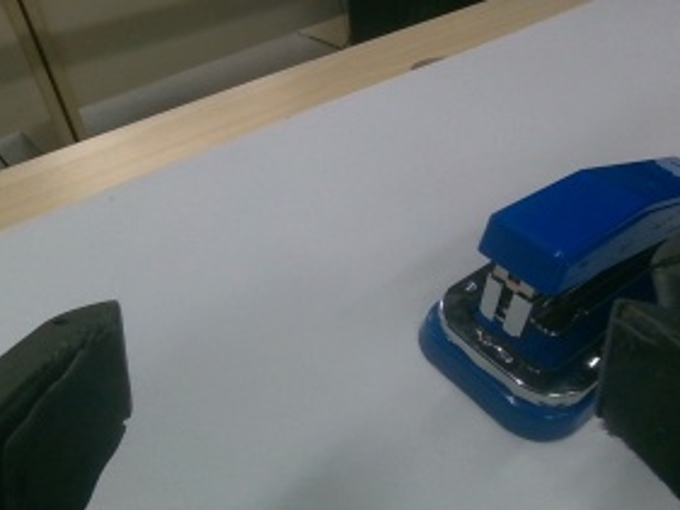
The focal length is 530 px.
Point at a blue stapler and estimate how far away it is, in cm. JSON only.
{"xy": [516, 322], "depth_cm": 14.7}
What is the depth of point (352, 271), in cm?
20.9
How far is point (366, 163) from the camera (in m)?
0.264
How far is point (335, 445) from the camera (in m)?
0.157
